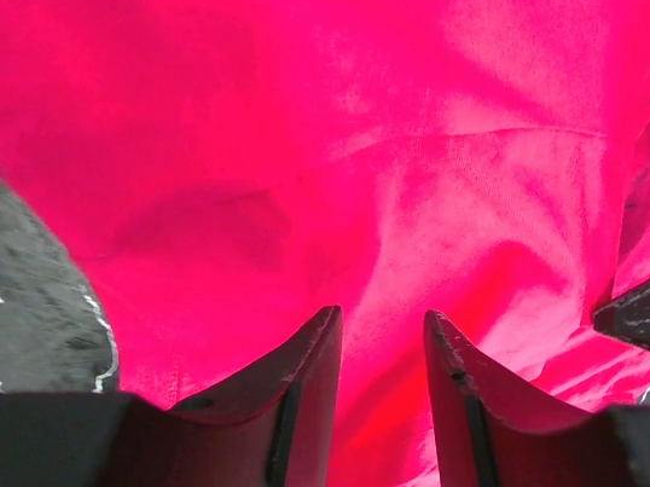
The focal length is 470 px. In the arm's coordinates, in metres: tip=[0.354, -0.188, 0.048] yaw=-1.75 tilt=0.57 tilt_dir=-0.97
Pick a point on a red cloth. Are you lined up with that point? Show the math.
Red cloth: at (256, 145)
Where the gripper would land: (355, 285)
Error right in the picture ≈ -0.029 m
Error up in the picture ≈ 0.052 m
Picture right, in the arm's axes = (cos(yaw), sin(yaw)) = (cos(-1.75), sin(-1.75)) = (-0.178, -0.984)
Picture up, in the arm's axes = (-sin(yaw), cos(yaw)) = (0.984, -0.178)
Move = error right · picture right + error up · picture up = -0.029 · (-0.178, -0.984) + 0.052 · (0.984, -0.178) = (0.056, 0.019) m
Goal = tip + move = (0.354, -0.188) + (0.056, 0.019) = (0.410, -0.169) m
Length of the move = √(0.056² + 0.019²) = 0.059 m
Lined up (within 0.02 m)? 0.059 ≥ 0.02, so no
